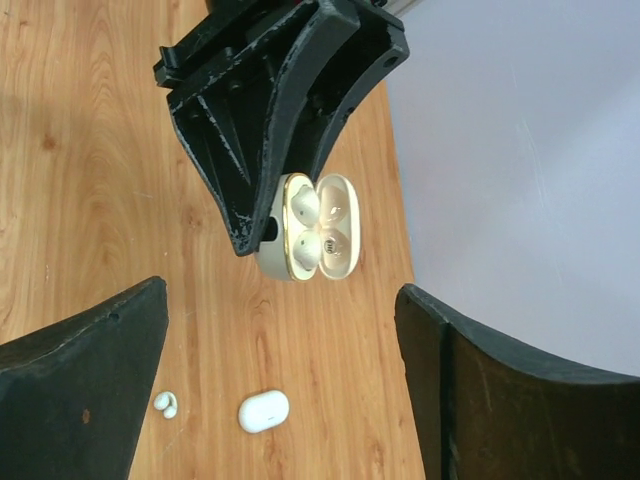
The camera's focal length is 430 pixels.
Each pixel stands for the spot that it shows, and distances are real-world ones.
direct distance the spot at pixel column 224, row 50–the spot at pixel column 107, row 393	0.143 m
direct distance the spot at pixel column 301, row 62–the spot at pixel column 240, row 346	0.412 m
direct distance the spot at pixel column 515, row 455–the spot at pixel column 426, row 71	0.833 m
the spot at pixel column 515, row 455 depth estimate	0.069 m
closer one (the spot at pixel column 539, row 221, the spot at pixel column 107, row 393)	The spot at pixel column 107, row 393
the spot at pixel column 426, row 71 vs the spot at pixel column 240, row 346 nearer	The spot at pixel column 240, row 346
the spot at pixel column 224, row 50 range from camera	0.180 m
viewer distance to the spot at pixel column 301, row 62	0.167 m
